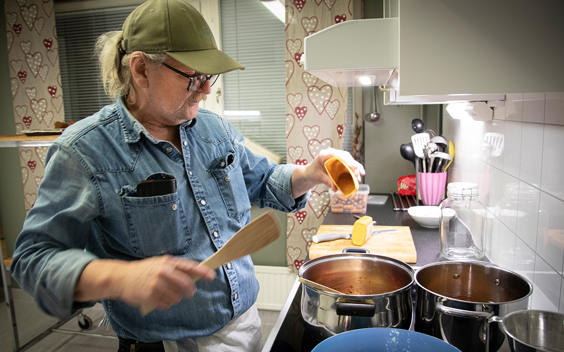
With the gripper opened to 0.056 m, will the glass jar with clasp lid fit between the fingers?
1. Yes
2. No
=> 2. No
What size is the glass jar with clasp lid along its longest edge?
1. 0.22 m
2. 0.10 m
=> 1. 0.22 m
If you measured the wooden spatula @ (x=242, y=243) with a tape, what would you get along its longest side?
1. 0.08 m
2. 0.16 m
3. 0.31 m
=> 3. 0.31 m
I want the one farther from the camera, the eyeglasses or the glass jar with clasp lid.
1. the glass jar with clasp lid
2. the eyeglasses
=> 1. the glass jar with clasp lid
